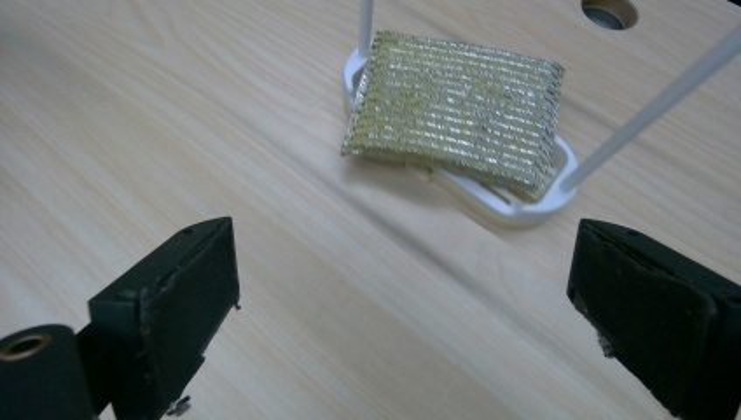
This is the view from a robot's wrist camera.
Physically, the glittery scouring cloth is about 12 centimeters in length.
